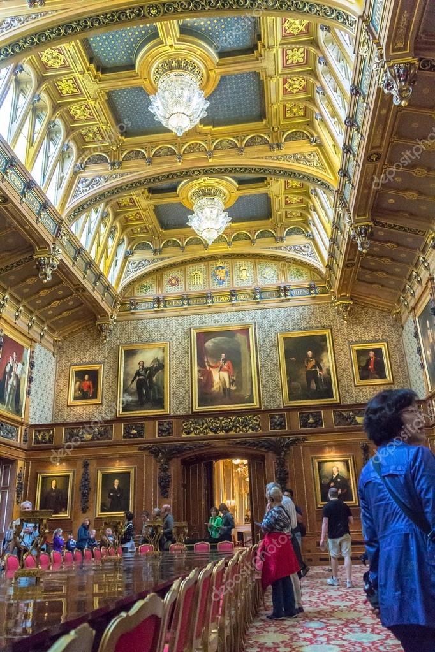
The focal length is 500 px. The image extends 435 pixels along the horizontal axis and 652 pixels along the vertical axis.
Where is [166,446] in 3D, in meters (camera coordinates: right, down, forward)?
(-1.58, 3.76, 15.66)

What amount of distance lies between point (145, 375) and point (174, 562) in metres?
11.3

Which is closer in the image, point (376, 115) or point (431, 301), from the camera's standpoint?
point (376, 115)

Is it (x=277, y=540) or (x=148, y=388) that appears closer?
(x=277, y=540)

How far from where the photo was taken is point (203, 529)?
16.7 metres

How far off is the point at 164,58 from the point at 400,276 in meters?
8.73

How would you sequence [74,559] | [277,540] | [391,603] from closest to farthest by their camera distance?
[391,603] → [277,540] → [74,559]

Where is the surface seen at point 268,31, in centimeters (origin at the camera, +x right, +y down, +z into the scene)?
(105, -608, 1037)

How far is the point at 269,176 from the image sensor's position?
44.4ft

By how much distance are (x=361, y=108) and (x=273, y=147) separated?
13.8 ft

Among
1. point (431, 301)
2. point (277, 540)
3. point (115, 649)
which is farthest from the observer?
point (431, 301)

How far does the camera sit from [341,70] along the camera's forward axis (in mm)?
9969

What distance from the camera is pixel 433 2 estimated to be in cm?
666

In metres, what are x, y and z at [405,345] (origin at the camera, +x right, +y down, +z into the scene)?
(6.09, 0.64, 16.28)

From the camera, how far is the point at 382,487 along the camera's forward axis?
2.18 metres

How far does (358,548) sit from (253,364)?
629 centimetres

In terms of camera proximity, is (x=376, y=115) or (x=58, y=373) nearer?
(x=376, y=115)

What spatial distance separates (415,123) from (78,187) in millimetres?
8574

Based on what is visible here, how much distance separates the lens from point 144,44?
34.6ft

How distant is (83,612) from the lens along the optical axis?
243cm

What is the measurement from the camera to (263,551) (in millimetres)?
6234

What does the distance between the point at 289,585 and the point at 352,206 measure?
8387 mm

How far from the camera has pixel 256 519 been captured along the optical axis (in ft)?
51.9
